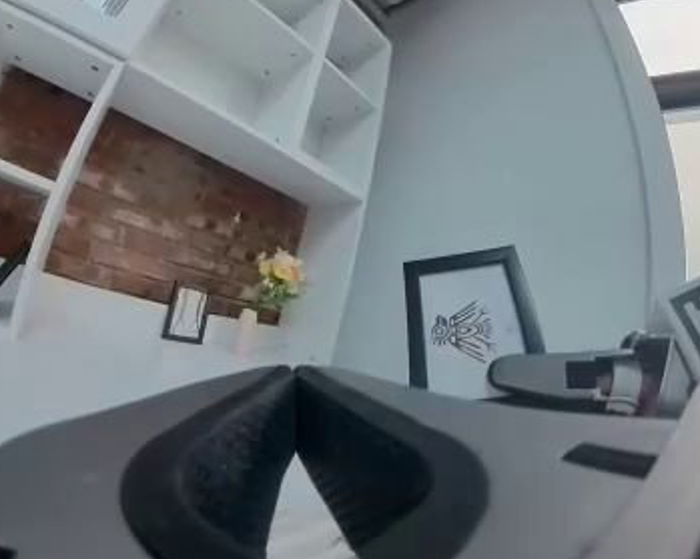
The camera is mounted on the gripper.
Relative to the spot at pixel (271, 261), the spot at pixel (394, 241) is further back by 37.5 cm.
The camera's distance to the spot at pixel (163, 357) comes out to 53.1 cm.
Between the spot at pixel (193, 145) and the spot at pixel (418, 321), the one that comes first in depth is the spot at pixel (418, 321).
The offset in depth of the spot at pixel (448, 21) relative to the spot at pixel (275, 95) is 40.5 cm.
The estimated distance from the spot at pixel (271, 261) to the spot at pixel (275, 95) is 46.9 cm.
